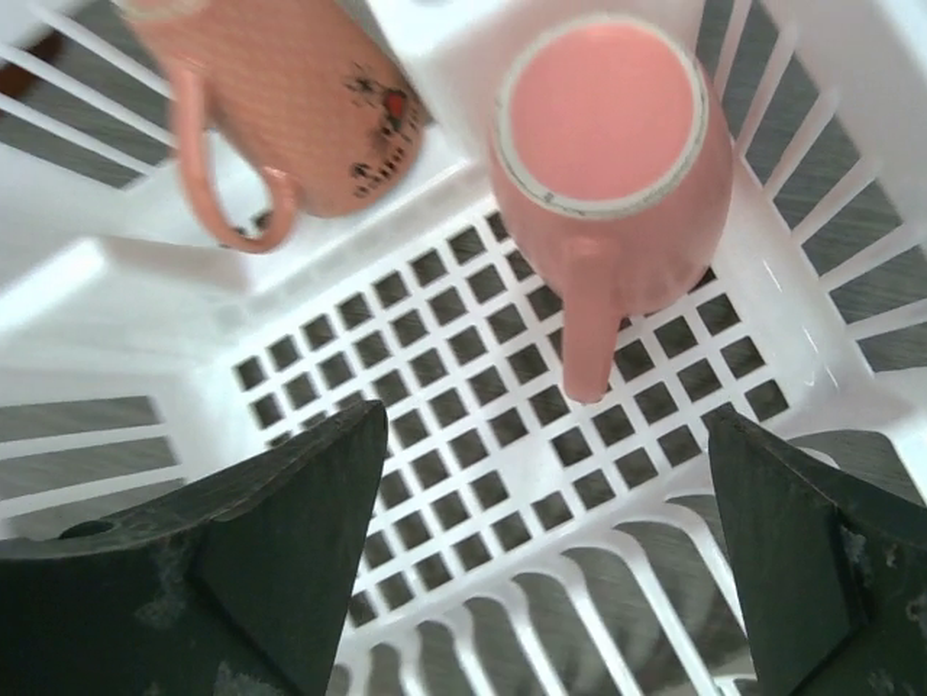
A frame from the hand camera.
(1) Which vertical rule-of-thirds line is the pink mug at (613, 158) farther from: right or left?
Solution: left
(2) Assuming x increases rightward, does the pink mug have a smaller x-coordinate than the image's centre pixel?
Solution: no
